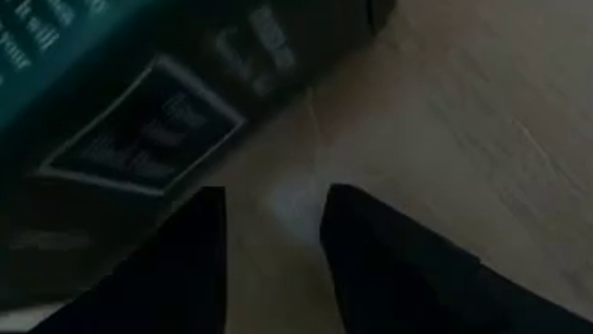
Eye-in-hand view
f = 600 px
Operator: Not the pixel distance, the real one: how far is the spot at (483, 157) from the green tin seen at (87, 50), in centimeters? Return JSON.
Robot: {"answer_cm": 6.7}
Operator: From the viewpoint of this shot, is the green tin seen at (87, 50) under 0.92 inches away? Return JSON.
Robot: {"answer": false}
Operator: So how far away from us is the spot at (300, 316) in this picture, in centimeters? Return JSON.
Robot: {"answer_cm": 10.2}
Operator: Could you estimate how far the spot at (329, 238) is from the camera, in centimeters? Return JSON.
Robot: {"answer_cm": 10.3}
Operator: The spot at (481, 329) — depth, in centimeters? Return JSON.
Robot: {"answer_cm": 6.3}
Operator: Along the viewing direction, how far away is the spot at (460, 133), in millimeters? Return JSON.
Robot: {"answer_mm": 101}
